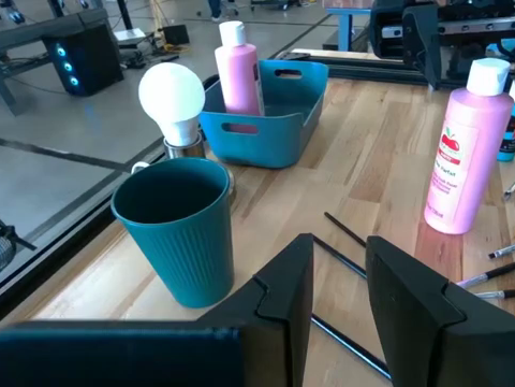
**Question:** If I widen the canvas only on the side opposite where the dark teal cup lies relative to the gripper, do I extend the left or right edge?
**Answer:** Right.

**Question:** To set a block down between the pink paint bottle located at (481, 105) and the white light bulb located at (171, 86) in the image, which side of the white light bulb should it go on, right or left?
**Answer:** Right.

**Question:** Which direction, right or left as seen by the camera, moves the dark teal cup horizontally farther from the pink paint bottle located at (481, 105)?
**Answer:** Left.

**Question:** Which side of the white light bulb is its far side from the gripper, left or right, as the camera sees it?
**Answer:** Left.

